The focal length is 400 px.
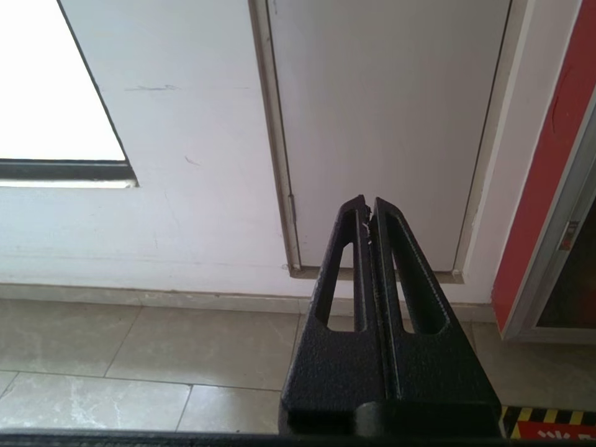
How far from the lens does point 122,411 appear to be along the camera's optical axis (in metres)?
1.254

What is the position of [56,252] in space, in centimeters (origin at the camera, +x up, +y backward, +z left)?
(-10.2, -147.3, 82.8)

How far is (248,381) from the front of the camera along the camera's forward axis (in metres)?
1.276

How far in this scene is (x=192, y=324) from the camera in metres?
1.469

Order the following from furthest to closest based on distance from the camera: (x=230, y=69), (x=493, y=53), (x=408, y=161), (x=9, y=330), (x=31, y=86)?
(x=9, y=330) > (x=31, y=86) > (x=408, y=161) > (x=230, y=69) > (x=493, y=53)

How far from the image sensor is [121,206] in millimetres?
1276

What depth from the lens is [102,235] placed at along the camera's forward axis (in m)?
1.376

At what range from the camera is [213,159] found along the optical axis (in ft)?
3.639

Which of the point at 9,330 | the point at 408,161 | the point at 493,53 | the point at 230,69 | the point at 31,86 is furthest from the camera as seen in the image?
the point at 9,330

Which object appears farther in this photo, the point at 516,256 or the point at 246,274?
the point at 246,274

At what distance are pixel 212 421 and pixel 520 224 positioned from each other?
3.364ft

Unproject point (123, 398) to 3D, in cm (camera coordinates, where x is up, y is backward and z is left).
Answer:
(-53.8, -128.6, 53.3)

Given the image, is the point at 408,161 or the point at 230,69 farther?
the point at 408,161

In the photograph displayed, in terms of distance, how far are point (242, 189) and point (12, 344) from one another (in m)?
1.054

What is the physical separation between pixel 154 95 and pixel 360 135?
512mm

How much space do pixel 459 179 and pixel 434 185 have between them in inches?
2.63

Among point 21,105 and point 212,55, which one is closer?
point 212,55

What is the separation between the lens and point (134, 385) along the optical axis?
131.4cm

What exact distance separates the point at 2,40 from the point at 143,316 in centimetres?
92.6

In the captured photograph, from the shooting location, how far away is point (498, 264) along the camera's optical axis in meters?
1.171

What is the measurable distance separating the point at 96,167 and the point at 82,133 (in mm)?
103

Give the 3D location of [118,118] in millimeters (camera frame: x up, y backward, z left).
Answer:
(269, -1080, 455)

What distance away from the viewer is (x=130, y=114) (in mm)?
1066
